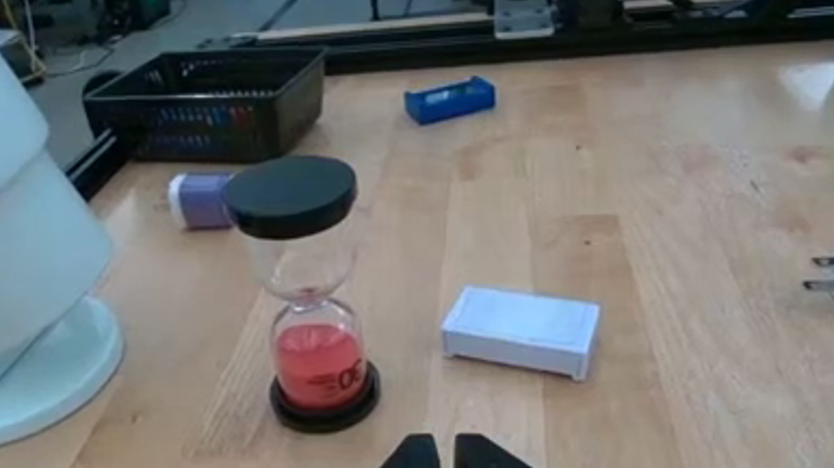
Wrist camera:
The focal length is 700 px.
If the hourglass drifted to the left in the image and the white block located at (514, 328) didn't move, would the two get closer horizontally?
Options: no | yes
no
After a left-right mirror of this image, would the hourglass sit in the left or right half?
Options: left | right
right
Starting a slow upward pan at the bottom of the picture, which would a viewer see before the other: the white block located at (514, 328) or the hourglass?
Options: the hourglass | the white block
the white block
Reading the image from its top edge downward, does the white block located at (514, 328) come after the hourglass?
Options: yes | no
yes
